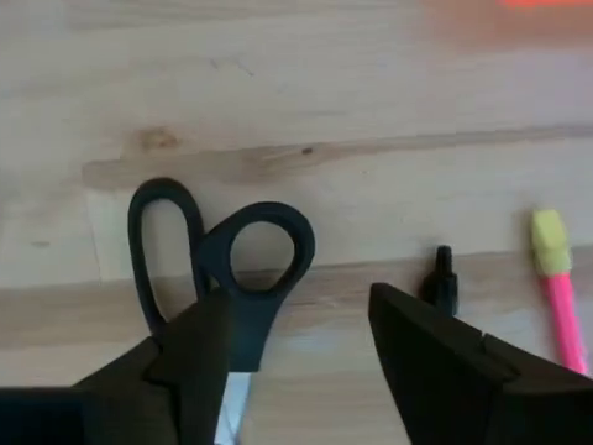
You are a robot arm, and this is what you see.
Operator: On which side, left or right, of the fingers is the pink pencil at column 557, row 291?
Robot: Right
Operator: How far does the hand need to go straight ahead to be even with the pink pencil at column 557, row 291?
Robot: Roughly 4.4 cm
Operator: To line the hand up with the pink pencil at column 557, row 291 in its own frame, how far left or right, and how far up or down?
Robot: 10.8 cm to the right and 2.3 cm down
